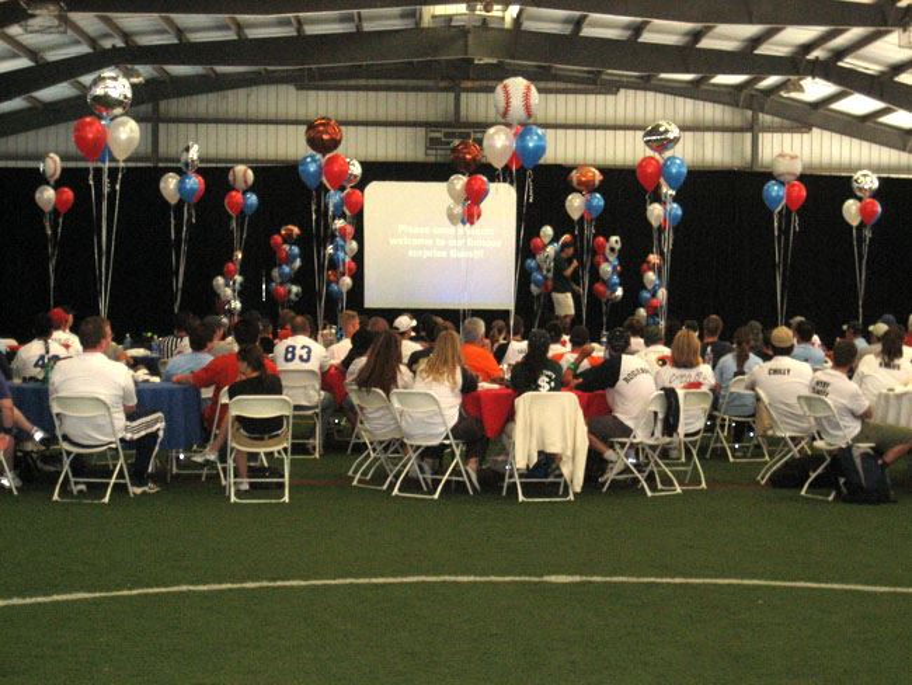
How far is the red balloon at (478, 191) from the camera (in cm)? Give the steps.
Opposite edges: (477, 174), (477, 204)
Physical size ~ 38.8 cm
Size in pixels = 204 - 174 = 30 px
Focal length ~ 1460 px
Depth = focal length * physical size / size in pixels = 1460 * 38.8 / 30 = 1888.3 cm
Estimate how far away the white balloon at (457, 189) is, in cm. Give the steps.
Opposite edges: (457, 174), (456, 203)
Physical size ~ 39.4 cm
Size in pixels = sqrt((457 - 456)**2 + (203 - 174)**2) = 29 px
Depth = focal length * physical size / size in pixels = 1460 * 39.4 / 29 = 1983.6 cm
